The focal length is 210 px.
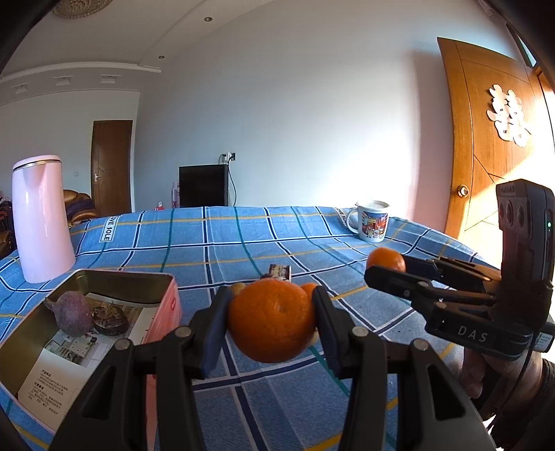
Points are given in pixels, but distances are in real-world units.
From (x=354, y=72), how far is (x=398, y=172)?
72.4 cm

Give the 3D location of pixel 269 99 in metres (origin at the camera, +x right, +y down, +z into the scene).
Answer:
(-0.017, -1.081, 1.410)

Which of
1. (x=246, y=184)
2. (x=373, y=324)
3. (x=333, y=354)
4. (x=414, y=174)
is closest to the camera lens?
(x=333, y=354)

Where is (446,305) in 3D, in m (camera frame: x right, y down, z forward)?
(0.099, 0.038, 0.084)

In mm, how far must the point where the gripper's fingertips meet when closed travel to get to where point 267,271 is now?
205

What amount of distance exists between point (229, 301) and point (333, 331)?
0.054 metres

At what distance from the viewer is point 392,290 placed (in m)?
0.131

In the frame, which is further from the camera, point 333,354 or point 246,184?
point 246,184

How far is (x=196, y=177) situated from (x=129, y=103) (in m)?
3.236

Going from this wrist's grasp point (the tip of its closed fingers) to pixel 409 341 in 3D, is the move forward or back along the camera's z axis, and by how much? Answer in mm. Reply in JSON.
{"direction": "forward", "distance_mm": 43}

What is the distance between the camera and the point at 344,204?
1.273 metres

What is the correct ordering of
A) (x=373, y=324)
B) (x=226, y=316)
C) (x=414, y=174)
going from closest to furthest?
(x=226, y=316) < (x=373, y=324) < (x=414, y=174)

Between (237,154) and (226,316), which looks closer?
(226,316)

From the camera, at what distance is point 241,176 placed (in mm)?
1741

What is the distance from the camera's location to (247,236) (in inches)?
18.26

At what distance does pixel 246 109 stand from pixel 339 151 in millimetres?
919

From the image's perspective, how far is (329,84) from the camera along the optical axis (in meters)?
1.112

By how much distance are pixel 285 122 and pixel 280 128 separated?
63 millimetres

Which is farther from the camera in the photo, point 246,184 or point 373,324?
point 246,184

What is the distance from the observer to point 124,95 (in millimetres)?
2763

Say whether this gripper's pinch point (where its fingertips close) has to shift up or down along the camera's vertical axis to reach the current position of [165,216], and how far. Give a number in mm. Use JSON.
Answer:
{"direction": "up", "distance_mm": 83}

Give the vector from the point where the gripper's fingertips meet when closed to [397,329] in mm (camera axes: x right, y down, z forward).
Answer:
(143, 70, 63)

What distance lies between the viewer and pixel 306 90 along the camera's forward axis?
1.220 meters

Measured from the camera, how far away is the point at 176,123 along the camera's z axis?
7.379 feet

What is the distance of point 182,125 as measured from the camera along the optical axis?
7.087 ft

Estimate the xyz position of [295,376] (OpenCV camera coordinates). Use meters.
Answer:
(0.019, 0.113, 0.145)

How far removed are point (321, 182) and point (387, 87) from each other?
2.588 ft
